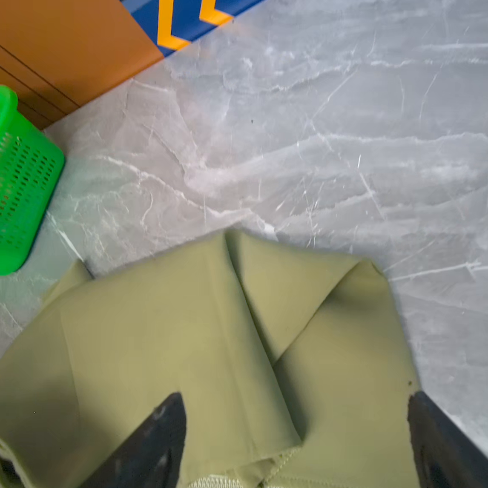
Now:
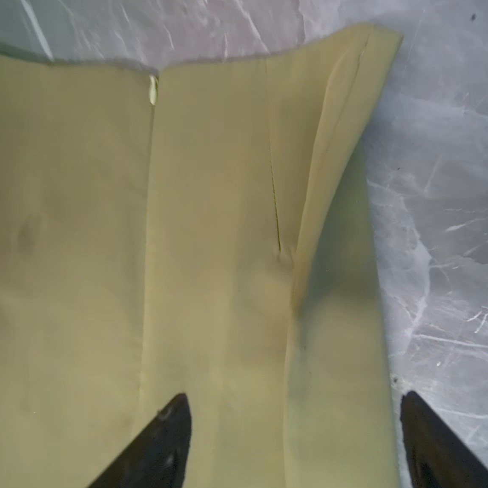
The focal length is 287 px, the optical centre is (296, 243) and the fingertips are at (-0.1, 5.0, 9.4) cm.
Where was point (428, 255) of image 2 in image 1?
[272, 227]
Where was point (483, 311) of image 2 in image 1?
[312, 237]
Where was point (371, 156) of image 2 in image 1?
[228, 200]
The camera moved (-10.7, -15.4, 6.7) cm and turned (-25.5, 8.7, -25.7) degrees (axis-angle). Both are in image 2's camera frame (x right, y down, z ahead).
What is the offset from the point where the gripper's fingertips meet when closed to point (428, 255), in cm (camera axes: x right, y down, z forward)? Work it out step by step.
Same point in image 1: (272, 227)
Lens distortion: small
With the camera's turn undone = (272, 227) rotated by (25.5, -8.7, 25.7) degrees = (264, 66)
Parallax in y = 66 - 255 = -189 px
Pixels from centre = 66 - 243 = -177 px
Depth = (focal length * move down - pixels from centre * move ahead) / parallax = (287 * (-15.4) - (-177) * 6.7) / (-189) = (-4419.8 - (-1185.9)) / (-189) = -3233.9 / (-189) = 17.1 cm
Right of the camera = (x - centre x) * depth / focal length = (428 - 296) * 17.1 / 287 = 7.9 cm
Down from the camera = (y - centre y) * depth / focal length = (255 - 243) * 17.1 / 287 = 0.7 cm
Offset = (right, down, depth) - fingertips = (7.9, 0.7, 17.1) - (-0.1, 5.0, 9.4) = (8.0, -4.3, 7.7) cm
Would closing now pinch that exact spot? no
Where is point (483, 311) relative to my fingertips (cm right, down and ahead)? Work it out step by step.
Same point in image 1: (312, 237)
Lens distortion: small
With the camera's turn undone = (312, 237) rotated by (25.5, -8.7, 25.7) degrees = (301, 102)
Parallax in y = 102 - 311 = -209 px
Pixels from centre = 102 - 243 = -141 px
Depth = (focal length * move down - pixels from centre * move ahead) / parallax = (287 * (-15.4) - (-141) * 6.7) / (-209) = (-4419.8 - (-944.7)) / (-209) = -3475.1 / (-209) = 16.6 cm
Right of the camera: about 10.8 cm
Down from the camera: about 3.7 cm
Offset = (right, down, depth) - fingertips = (10.8, 3.7, 16.6) - (-0.1, 5.0, 9.4) = (10.9, -1.3, 7.2) cm
Would closing now pinch that exact spot? no
